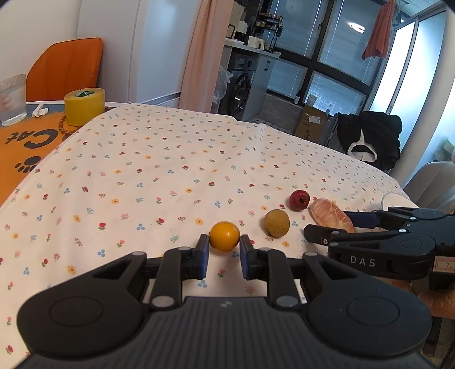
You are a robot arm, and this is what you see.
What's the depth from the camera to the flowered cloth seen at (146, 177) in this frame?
Around 22.3 cm.

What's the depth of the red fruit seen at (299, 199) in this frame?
Around 23.3 cm.

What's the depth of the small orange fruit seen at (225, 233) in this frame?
Around 15.3 cm.

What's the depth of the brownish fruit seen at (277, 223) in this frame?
Around 19.3 cm.

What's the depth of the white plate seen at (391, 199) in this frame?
Around 25.9 cm.

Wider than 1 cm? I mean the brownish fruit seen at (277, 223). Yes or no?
Yes.

